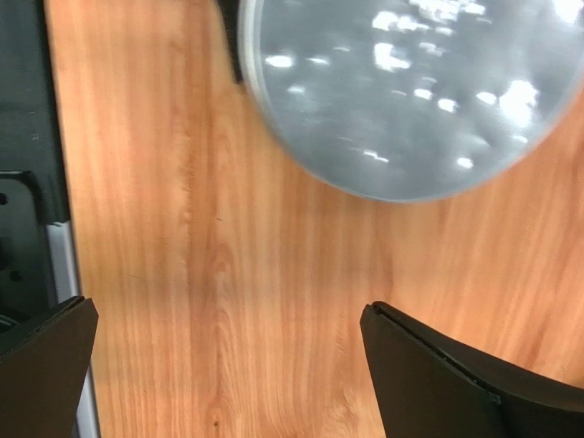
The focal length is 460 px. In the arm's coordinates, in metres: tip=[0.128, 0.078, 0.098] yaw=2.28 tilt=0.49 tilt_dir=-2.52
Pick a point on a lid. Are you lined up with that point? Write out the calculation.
Lid: at (422, 87)
Spot straight below the gripper: (221, 221)
Offset right in the picture ~ 0.049 m
Offset up in the picture ~ 0.068 m
Picture right, in the arm's axes = (cos(yaw), sin(yaw)) = (cos(2.28), sin(2.28)) = (-0.651, 0.759)
Picture up, in the arm's axes = (-sin(yaw), cos(yaw)) = (-0.759, -0.651)
Move = offset right * picture right + offset up * picture up = 0.049 * (-0.651, 0.759) + 0.068 * (-0.759, -0.651) = (-0.084, -0.007) m
New position = tip + move = (0.128, 0.078) + (-0.084, -0.007) = (0.044, 0.071) m
Length of the move = sqrt((-0.084)**2 + (-0.007)**2) = 0.084 m
Lined up (within 0.02 m)? 0.084 >= 0.02, so no
